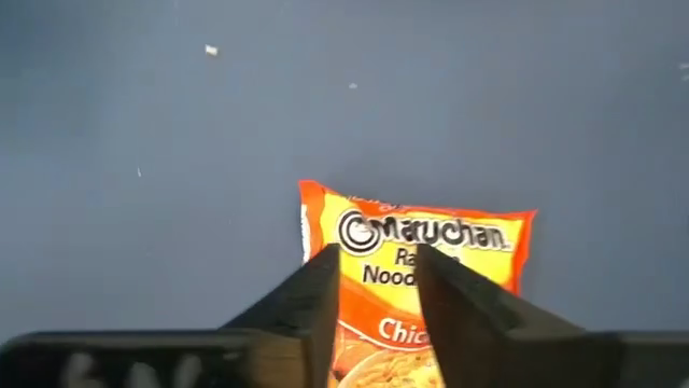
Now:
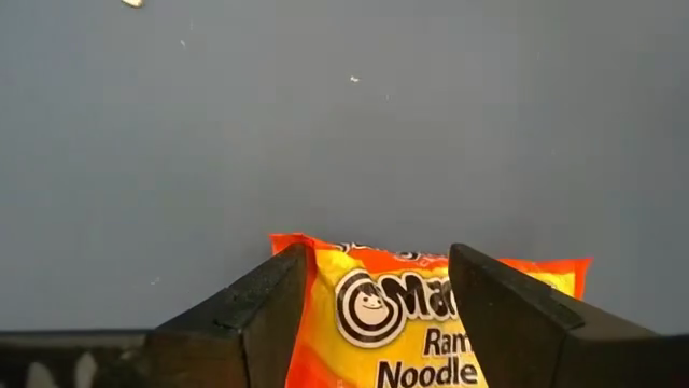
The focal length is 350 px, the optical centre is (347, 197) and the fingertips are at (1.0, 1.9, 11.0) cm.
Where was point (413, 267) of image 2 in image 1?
[393, 212]
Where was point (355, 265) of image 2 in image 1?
[352, 206]
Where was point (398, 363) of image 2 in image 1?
[377, 267]
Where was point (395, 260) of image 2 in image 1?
[380, 209]
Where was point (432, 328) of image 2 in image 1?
[401, 248]
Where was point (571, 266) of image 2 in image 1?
[521, 216]
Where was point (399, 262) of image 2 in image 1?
[383, 210]
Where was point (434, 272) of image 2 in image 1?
[407, 214]
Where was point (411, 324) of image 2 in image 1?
[386, 244]
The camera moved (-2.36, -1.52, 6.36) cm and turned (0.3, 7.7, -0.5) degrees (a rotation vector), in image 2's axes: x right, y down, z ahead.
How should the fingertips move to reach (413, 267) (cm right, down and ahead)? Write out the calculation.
Match in image 1: (393, 212)
Lens distortion: small
Corrected for the turn = (393, 212) rotated by (-0.3, -7.7, 0.5) degrees = (346, 214)
Shift in x = 346 - 413 = -67 px
Pixels from centre = 346 - 347 = -1 px
Depth = (focal length * move right - pixels from centre * move ahead) / shift = (350 * (-2.36) - (-1) * 6.36) / (-67) = (-826 - (-6.36)) / (-67) = -819.64 / (-67) = 12.2 cm
Right of the camera = (x - centre x) * depth / focal length = (413 - 347) * 12.2 / 350 = 2.3 cm
Down from the camera = (y - centre y) * depth / focal length = (267 - 197) * 12.2 / 350 = 2.4 cm
Offset = (right, down, depth) - fingertips = (2.3, 2.4, 12.2) - (1.0, 1.9, 11.0) = (1.3, 0.5, 1.2) cm
Between the fingers? maybe
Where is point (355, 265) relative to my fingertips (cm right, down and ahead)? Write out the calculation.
Match in image 1: (352, 206)
Lens distortion: small
Corrected for the turn = (352, 206) rotated by (-0.3, -7.7, 0.5) degrees = (305, 208)
Shift in y = 208 - 265 = -57 px
Pixels from centre = 208 - 197 = 11 px
Depth = (focal length * move down - pixels from centre * move ahead) / shift = (350 * (-1.52) - 11 * 6.36) / (-57) = (-532 - 69.96) / (-57) = -601.96 / (-57) = 10.6 cm
Right of the camera = (x - centre x) * depth / focal length = (355 - 347) * 10.6 / 350 = 0.2 cm
Down from the camera = (y - centre y) * depth / focal length = (265 - 197) * 10.6 / 350 = 2.1 cm
Offset = (right, down, depth) - fingertips = (0.2, 2.1, 10.6) - (1.0, 1.9, 11.0) = (-0.8, 0.2, -0.4) cm
Between the fingers? yes
